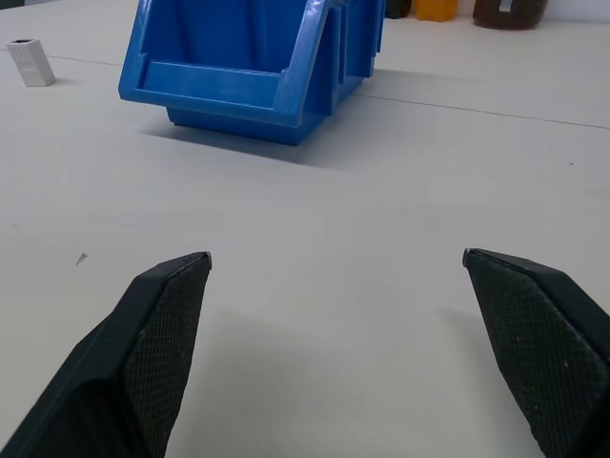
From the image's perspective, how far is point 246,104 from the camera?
198mm

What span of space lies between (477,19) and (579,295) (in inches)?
21.84

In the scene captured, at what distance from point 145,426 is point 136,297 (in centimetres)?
2.2

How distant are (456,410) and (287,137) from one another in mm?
172

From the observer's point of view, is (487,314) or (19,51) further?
(19,51)

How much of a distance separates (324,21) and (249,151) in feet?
0.27

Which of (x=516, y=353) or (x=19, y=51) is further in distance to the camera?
(x=19, y=51)

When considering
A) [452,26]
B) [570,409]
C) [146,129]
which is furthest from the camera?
[452,26]

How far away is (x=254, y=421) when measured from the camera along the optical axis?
3.46 inches

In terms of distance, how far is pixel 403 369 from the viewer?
0.11m

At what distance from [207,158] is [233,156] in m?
0.01

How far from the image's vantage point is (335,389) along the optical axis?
0.10 m

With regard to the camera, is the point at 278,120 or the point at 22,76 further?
the point at 22,76

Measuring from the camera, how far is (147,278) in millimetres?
76

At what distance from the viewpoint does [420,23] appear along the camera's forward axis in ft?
1.68

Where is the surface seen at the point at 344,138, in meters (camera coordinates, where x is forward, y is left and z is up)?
(0.235, -0.027, 0.056)

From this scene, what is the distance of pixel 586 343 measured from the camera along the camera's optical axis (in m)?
0.06

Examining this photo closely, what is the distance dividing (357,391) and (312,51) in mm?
160

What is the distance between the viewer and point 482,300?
0.308ft

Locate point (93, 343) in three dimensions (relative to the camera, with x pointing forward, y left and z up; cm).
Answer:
(6.1, 3.4, -1.9)

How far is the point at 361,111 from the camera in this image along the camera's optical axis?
10.58 inches

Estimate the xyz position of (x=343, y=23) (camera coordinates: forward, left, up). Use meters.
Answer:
(0.215, -0.024, 0.118)

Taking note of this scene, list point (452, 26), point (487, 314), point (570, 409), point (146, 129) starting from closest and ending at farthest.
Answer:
point (570, 409) < point (487, 314) < point (146, 129) < point (452, 26)
